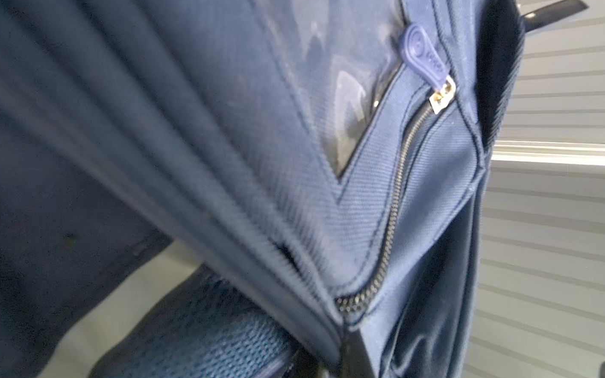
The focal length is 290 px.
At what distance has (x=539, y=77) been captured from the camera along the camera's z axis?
501 mm

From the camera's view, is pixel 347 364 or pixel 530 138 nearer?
pixel 347 364

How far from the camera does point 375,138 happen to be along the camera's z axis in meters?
0.09

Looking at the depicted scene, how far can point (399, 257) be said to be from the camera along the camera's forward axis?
0.11 m

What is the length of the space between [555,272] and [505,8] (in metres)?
0.69

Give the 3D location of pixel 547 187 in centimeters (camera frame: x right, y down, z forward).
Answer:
(60.5, -0.4, 65.3)

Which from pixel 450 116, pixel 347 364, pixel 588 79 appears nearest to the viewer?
pixel 347 364

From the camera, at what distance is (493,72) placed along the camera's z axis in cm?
14.4

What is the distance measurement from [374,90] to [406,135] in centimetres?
2.4

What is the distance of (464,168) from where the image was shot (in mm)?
135

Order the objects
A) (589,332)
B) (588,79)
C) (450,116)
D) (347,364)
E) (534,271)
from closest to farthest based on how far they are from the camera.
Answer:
1. (347,364)
2. (450,116)
3. (588,79)
4. (589,332)
5. (534,271)

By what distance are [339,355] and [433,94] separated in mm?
96

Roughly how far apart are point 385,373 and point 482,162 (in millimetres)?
121

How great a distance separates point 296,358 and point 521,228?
794 millimetres

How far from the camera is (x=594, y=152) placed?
0.60 meters

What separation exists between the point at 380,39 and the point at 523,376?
2.532ft

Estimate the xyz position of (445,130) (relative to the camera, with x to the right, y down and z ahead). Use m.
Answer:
(0.065, -0.025, 0.123)

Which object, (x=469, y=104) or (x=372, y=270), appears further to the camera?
(x=469, y=104)

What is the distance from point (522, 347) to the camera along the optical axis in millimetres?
594

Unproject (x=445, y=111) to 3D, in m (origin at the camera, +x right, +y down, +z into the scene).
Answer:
(0.064, -0.033, 0.122)

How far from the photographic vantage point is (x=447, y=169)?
0.417ft

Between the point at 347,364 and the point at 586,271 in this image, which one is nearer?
the point at 347,364

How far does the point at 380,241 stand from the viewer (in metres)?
0.10
